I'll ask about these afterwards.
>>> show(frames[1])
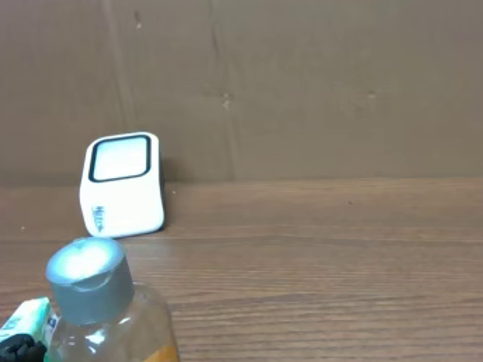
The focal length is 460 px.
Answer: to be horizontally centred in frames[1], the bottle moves right.
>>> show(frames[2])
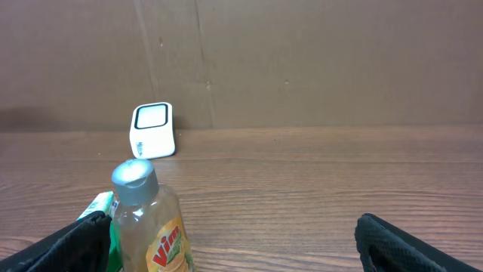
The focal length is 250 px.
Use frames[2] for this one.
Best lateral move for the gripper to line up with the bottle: left.
